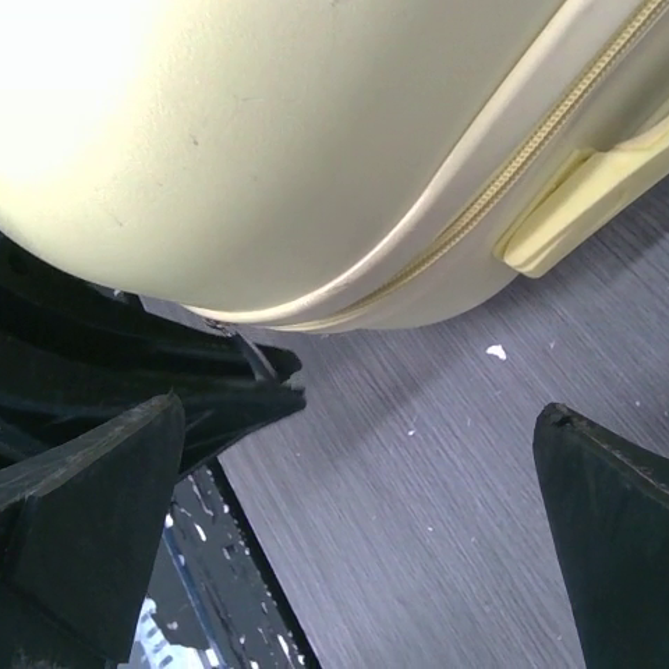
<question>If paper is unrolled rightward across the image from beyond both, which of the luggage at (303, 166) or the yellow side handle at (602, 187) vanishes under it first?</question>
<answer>The luggage</answer>
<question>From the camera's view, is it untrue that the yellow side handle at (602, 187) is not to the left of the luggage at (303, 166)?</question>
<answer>No</answer>
